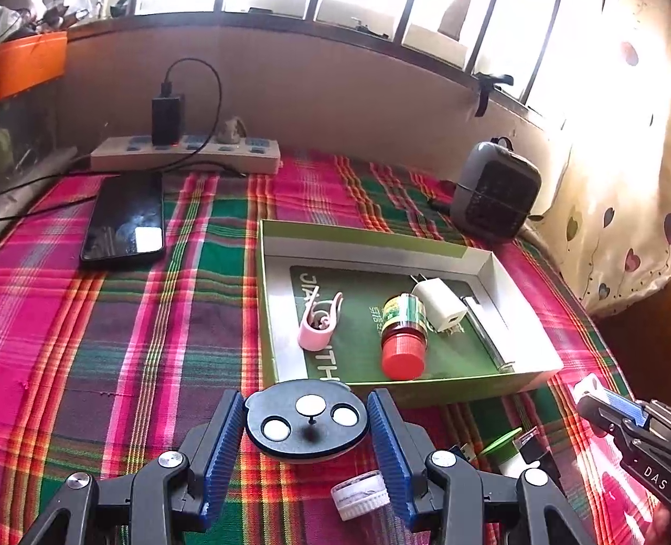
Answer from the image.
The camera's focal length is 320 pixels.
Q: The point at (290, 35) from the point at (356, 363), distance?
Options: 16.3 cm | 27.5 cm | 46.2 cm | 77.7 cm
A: 46.2 cm
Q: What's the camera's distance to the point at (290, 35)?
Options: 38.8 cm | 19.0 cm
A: 38.8 cm
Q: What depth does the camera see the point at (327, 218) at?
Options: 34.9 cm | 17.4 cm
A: 34.9 cm
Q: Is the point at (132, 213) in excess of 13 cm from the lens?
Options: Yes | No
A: Yes
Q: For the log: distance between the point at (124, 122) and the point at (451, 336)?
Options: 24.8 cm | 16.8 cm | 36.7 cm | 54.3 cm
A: 54.3 cm
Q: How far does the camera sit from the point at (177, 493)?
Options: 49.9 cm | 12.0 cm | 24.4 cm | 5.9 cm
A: 5.9 cm
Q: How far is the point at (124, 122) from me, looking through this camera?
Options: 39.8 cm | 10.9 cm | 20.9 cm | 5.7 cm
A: 39.8 cm
